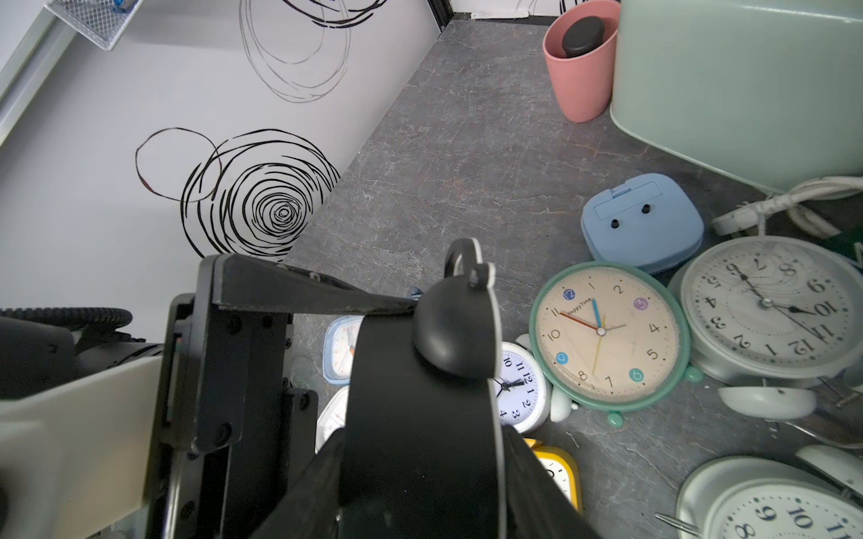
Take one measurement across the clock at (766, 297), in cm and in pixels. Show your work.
Physical size ~ 10.2 cm
Endpoints: (766, 236), (766, 377)
Size in the image = 377 - 236 = 141 px
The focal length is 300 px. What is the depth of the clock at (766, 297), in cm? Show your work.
Distance from the camera = focal length * physical size / size in the image = 300 * 10.2 / 141 = 21.7 cm
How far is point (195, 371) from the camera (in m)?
0.110
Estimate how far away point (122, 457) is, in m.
0.102
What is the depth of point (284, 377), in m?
0.159
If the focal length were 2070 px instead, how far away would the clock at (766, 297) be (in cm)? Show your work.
Distance from the camera = focal length * physical size / size in the image = 2070 * 10.2 / 141 = 149.7 cm
